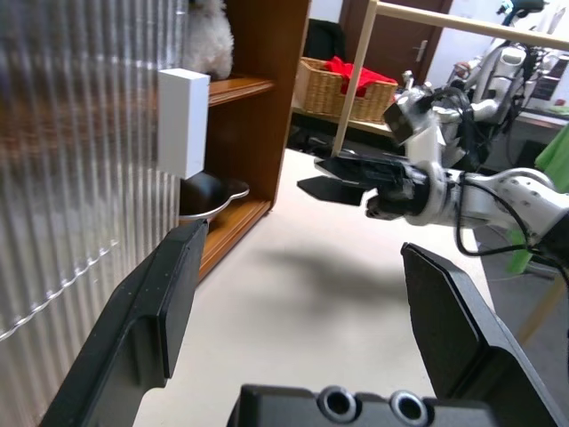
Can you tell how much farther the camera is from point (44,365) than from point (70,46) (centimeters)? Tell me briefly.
Around 3.4 cm deeper.
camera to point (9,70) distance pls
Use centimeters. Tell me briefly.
11.6 cm from the camera.
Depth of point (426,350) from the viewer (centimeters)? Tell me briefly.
About 9.1 cm.
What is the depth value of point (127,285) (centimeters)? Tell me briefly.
Looks like 7.3 cm.
